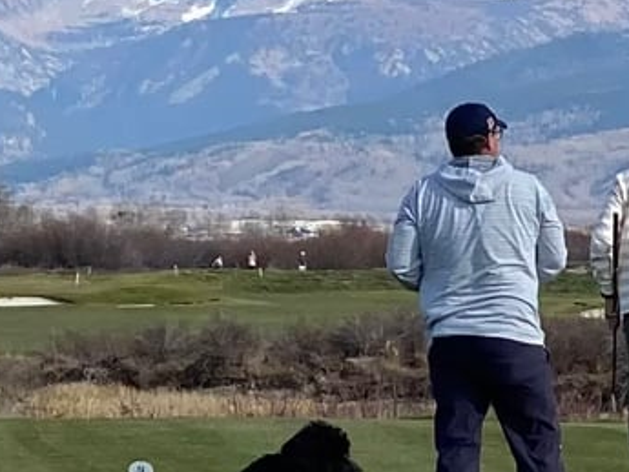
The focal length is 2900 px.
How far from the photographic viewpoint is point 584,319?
51.3 metres

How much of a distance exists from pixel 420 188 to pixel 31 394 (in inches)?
975

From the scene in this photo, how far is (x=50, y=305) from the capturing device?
242ft

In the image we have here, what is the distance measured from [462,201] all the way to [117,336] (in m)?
37.0

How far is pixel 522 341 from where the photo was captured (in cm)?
1328

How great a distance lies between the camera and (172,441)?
22.0m

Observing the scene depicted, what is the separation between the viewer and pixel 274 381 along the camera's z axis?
46.1 metres

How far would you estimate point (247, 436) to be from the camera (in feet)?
74.3

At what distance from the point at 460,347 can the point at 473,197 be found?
2.24 feet

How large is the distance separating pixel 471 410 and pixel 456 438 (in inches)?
5.5

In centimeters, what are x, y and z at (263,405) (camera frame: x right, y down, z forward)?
(-65, 220, 3801)

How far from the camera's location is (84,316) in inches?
2595

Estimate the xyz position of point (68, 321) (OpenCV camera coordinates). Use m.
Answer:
(-5.18, 1.81, 62.45)

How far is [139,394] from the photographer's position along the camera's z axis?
130 ft

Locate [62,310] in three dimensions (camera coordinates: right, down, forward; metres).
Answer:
(-5.92, 1.76, 69.82)

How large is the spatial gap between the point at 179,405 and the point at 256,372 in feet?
37.6

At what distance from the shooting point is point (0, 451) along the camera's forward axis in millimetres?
21516
